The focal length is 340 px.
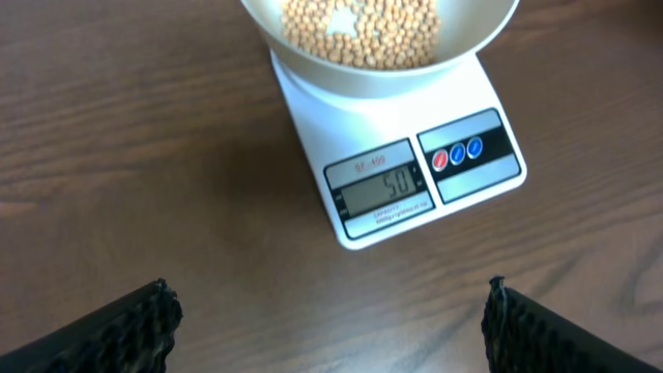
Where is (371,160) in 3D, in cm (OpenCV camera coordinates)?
(2.6, -1.9, 24.1)

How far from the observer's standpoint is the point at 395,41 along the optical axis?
23.6 centimetres

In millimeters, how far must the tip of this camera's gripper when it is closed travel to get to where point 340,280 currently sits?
148

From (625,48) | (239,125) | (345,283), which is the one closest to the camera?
(345,283)

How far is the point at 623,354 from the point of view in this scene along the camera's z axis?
62mm

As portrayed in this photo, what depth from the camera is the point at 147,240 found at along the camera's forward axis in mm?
240

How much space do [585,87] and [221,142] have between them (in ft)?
1.013

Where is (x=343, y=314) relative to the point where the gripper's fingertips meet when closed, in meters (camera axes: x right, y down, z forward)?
(0.007, 0.055, 0.139)

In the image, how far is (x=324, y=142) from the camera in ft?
0.789

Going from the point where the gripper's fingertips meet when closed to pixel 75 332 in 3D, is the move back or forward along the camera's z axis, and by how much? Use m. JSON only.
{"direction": "back", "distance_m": 0.031}

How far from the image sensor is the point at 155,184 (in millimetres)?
249

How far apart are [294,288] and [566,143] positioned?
0.245m

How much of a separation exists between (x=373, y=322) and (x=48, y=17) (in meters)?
0.358

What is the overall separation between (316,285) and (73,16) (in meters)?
0.299

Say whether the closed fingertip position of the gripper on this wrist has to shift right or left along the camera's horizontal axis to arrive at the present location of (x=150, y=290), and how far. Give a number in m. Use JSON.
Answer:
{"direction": "left", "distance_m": 0.047}

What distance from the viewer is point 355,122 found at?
0.801 ft

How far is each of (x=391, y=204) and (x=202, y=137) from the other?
152 mm

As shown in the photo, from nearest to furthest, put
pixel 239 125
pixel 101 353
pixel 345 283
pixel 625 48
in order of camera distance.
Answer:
pixel 101 353 → pixel 345 283 → pixel 239 125 → pixel 625 48

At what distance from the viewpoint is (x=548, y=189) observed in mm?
263

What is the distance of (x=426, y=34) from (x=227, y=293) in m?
0.231

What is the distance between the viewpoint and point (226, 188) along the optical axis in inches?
9.89

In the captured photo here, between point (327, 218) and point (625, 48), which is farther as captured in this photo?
point (625, 48)

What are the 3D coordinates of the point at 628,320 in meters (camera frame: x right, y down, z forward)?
(0.215, 0.098, 0.243)

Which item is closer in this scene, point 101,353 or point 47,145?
point 101,353

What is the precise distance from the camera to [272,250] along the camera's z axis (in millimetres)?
242

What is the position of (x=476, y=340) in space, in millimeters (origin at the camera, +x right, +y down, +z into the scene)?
(100, 108, 235)
